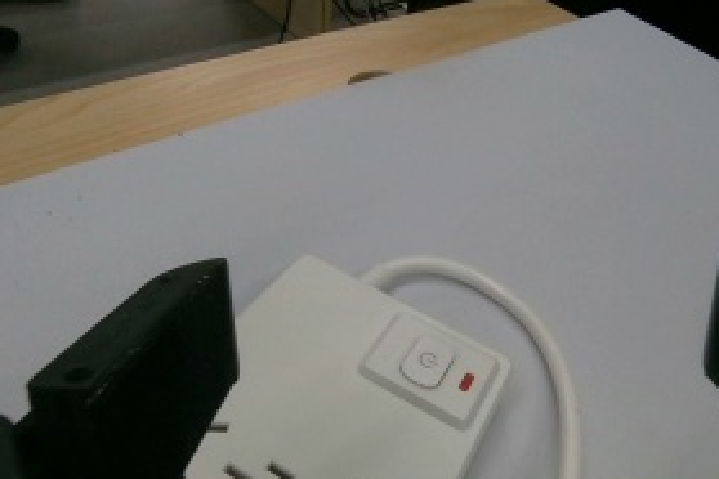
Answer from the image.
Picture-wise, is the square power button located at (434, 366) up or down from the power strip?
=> up
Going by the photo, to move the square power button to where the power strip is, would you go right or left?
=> left
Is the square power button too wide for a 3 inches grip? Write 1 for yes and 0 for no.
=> 0
